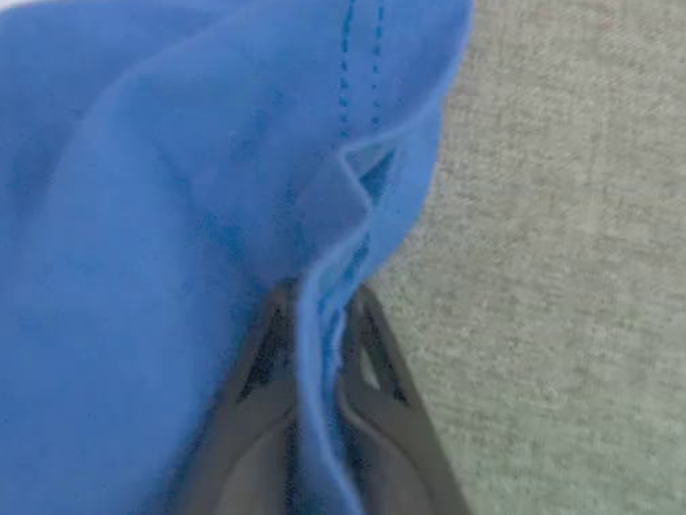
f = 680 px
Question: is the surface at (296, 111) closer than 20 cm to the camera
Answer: Yes.

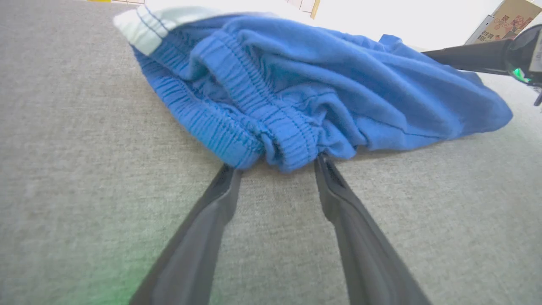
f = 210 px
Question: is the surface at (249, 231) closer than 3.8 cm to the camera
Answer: No.

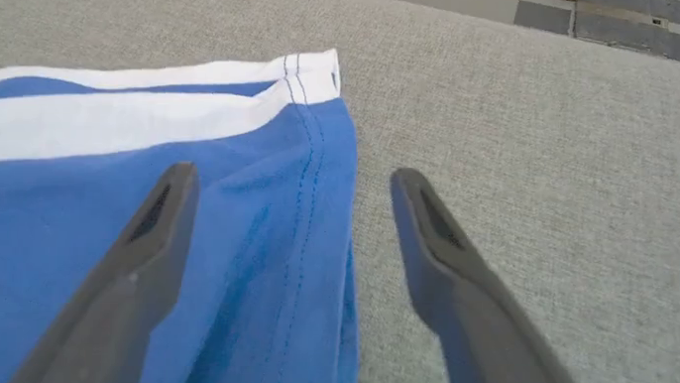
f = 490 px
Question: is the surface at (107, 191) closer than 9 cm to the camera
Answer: No.

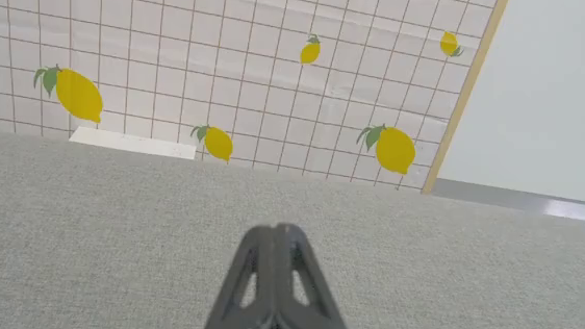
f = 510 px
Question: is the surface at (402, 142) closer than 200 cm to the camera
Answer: Yes.

